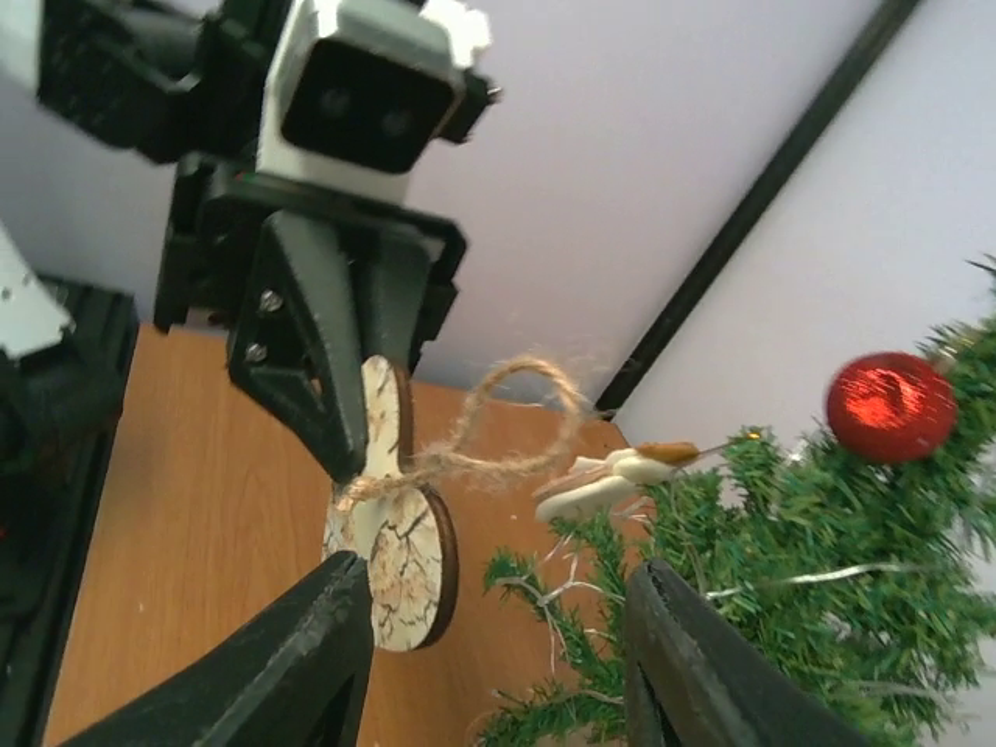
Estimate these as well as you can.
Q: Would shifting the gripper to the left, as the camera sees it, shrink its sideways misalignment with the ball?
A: No
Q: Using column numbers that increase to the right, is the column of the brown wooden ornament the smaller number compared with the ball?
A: Yes
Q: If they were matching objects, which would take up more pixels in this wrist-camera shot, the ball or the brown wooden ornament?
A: The brown wooden ornament
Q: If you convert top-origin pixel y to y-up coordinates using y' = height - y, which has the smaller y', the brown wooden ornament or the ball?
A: The brown wooden ornament
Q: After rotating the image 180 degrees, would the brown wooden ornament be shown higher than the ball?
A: Yes
